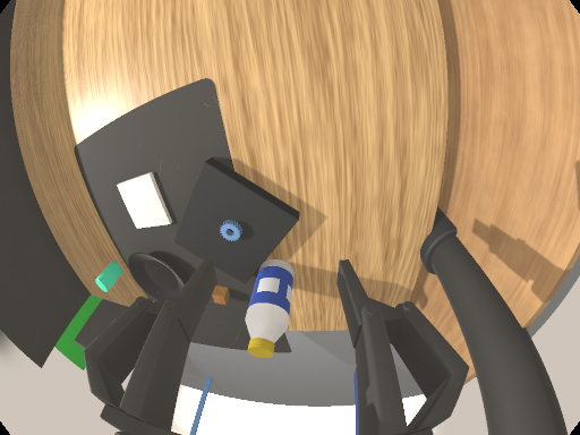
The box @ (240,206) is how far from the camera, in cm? about 26.0 cm
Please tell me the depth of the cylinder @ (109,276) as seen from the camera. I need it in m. about 0.360 m
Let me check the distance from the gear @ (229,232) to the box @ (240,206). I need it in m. about 0.041 m
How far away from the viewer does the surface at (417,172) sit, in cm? about 23.5 cm
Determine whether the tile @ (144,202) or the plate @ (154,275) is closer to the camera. the tile
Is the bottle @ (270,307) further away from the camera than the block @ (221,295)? no
